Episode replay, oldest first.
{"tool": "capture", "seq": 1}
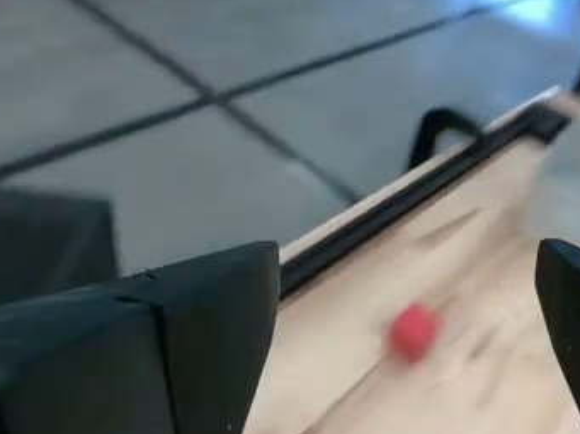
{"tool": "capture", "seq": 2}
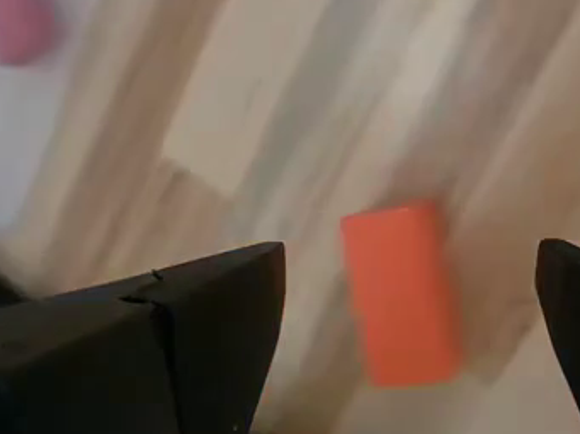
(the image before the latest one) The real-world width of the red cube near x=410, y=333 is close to 3.5 cm.
